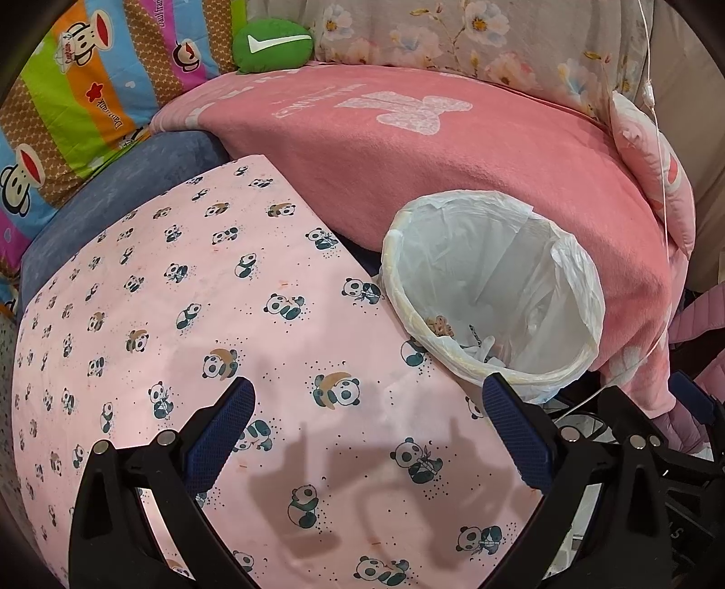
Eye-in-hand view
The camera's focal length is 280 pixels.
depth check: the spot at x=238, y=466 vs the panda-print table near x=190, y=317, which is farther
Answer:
the panda-print table near x=190, y=317
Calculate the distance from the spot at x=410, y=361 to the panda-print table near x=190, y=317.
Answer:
8.1 inches
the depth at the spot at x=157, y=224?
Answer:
12.4 inches
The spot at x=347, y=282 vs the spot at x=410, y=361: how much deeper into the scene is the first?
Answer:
1.7 inches
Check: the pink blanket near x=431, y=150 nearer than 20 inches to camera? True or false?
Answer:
true
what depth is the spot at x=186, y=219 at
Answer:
12.4 inches
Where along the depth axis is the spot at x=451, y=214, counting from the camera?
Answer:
13.1 inches
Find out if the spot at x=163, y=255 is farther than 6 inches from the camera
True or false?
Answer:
true
